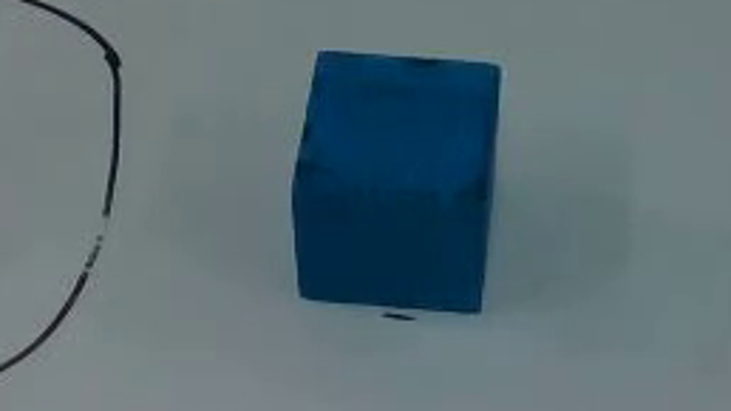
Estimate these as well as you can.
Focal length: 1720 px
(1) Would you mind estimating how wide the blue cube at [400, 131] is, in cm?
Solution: Probably around 4.9 centimeters.
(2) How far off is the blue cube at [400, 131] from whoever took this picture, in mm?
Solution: I'd say 441 millimeters.
